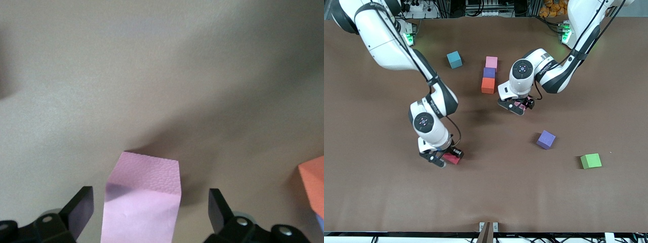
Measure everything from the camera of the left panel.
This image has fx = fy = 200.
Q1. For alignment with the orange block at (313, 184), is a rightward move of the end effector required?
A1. yes

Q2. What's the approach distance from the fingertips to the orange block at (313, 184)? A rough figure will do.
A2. That'd be 2 centimetres.

